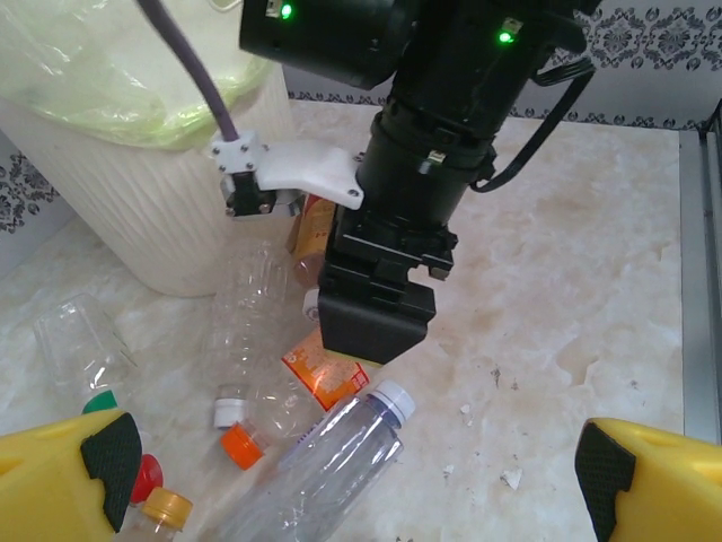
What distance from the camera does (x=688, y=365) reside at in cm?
33.6

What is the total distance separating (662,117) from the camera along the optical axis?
0.587 m

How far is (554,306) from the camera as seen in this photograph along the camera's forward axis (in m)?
0.389

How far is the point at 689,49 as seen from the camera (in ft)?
1.714

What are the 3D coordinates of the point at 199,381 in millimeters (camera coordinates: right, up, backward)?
(-138, -95, -395)

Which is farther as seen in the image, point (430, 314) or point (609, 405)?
point (609, 405)

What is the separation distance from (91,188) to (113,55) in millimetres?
119

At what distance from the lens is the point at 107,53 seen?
261mm

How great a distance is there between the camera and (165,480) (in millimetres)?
340

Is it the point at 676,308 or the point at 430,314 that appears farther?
the point at 676,308

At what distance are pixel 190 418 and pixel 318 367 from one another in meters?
0.135

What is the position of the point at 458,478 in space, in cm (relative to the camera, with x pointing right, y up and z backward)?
(7.4, -14.3, -30.9)

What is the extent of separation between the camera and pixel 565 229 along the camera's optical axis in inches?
17.57

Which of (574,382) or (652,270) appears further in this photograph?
(652,270)

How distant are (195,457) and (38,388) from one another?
190 mm

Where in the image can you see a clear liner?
[103,68]

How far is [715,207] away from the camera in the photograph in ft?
1.501

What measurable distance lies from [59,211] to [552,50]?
61.4 centimetres
